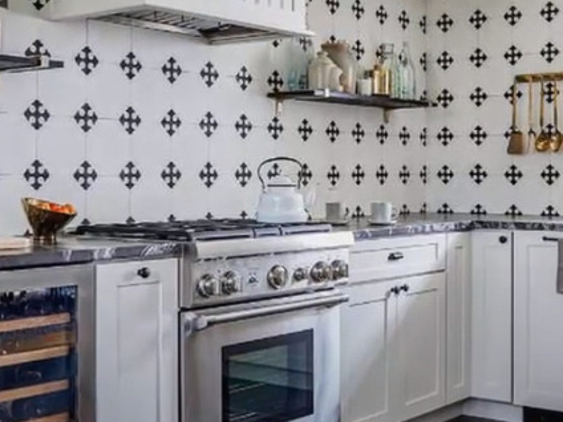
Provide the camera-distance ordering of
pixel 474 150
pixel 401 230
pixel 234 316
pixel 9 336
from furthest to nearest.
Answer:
pixel 474 150
pixel 401 230
pixel 234 316
pixel 9 336

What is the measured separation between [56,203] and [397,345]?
4.95ft

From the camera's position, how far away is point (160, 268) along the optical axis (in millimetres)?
2855

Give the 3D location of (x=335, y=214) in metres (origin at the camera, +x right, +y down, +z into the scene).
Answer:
(0.23, 0.01, 4.23)

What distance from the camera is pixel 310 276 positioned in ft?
11.0

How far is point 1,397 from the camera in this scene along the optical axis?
248cm

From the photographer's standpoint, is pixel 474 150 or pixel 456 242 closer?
pixel 456 242

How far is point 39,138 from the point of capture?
3234 mm

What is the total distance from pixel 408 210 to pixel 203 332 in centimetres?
239

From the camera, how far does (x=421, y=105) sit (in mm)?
4831

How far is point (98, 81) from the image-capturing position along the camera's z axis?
3.42 meters

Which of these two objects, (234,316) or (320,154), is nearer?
(234,316)

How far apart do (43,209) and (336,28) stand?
6.90 ft

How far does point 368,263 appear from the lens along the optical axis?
376 centimetres

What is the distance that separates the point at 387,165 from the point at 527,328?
1.14 m

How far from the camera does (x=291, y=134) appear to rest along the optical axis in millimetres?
4328

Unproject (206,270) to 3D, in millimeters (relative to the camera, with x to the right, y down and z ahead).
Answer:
(-225, 177, 2960)

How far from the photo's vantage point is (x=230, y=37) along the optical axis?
12.3ft

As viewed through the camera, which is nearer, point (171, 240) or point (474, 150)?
point (171, 240)

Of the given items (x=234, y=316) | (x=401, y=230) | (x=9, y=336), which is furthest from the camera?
(x=401, y=230)

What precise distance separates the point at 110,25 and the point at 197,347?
123cm

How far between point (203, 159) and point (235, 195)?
24 centimetres

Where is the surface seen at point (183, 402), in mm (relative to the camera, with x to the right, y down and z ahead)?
(-290, 570, 2924)
